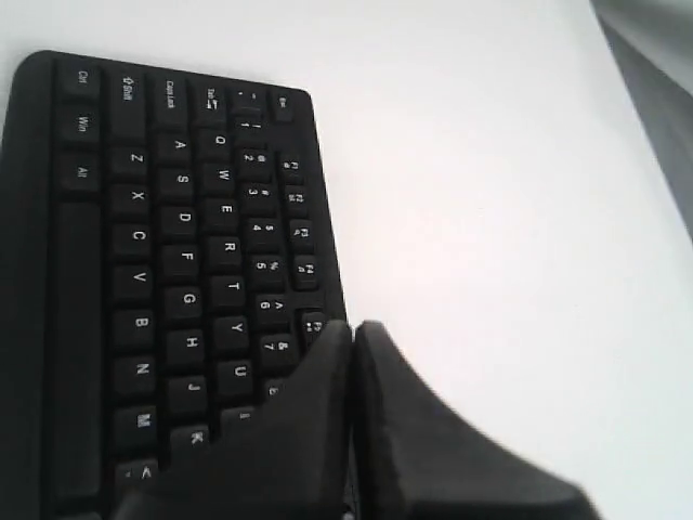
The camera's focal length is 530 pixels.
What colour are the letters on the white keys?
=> The keys are actually black, and the letters on them are white.
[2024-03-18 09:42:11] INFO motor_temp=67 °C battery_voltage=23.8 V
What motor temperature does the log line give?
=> 67 °C
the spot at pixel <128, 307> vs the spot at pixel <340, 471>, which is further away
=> spot at pixel <128, 307>
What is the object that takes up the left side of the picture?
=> It is a black computer keyboard.
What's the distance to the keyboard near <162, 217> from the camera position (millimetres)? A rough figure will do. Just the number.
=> 228
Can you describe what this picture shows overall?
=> A computer peripheral with lettered keys lies on a plain pale surface, turned so its letters read sideways. The dark tips of a gripper reach in from the bottom and cover part of it. Much of the right side of the surface is empty.
